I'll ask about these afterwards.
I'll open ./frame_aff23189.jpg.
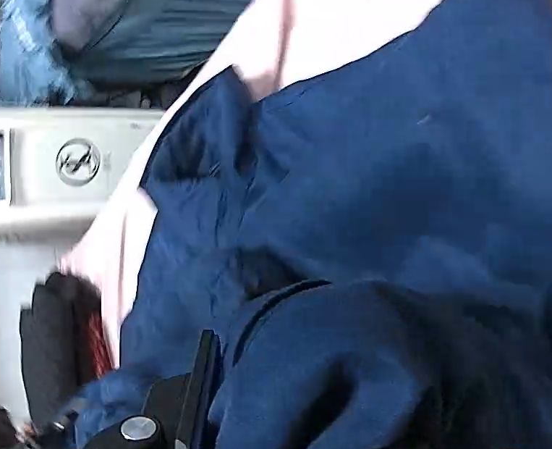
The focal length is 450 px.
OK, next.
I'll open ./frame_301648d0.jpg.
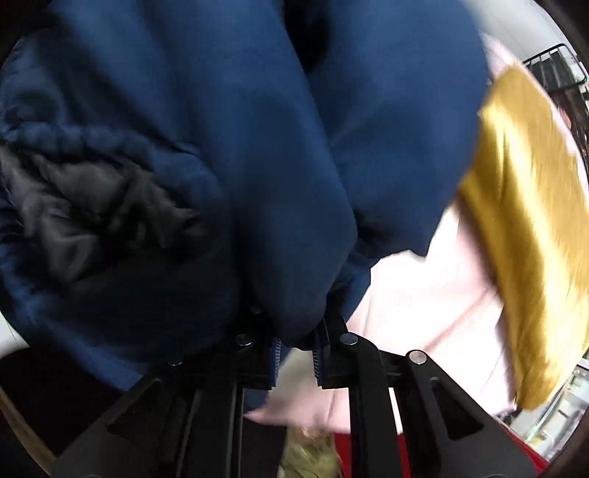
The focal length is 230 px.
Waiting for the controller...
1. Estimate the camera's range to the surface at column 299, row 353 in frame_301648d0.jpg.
17.4 centimetres
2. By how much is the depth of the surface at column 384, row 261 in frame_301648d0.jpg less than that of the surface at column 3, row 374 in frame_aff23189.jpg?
142.1 centimetres
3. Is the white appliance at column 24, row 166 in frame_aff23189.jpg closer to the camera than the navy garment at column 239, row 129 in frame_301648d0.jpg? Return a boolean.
false
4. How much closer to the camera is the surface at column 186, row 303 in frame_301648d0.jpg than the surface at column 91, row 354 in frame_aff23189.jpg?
74.4 centimetres
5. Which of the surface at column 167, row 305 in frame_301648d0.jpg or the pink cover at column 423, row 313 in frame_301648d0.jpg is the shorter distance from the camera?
the surface at column 167, row 305 in frame_301648d0.jpg
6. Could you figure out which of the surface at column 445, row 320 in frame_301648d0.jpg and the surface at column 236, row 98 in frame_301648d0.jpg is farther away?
the surface at column 445, row 320 in frame_301648d0.jpg
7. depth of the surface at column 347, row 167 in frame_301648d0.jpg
6.4 centimetres
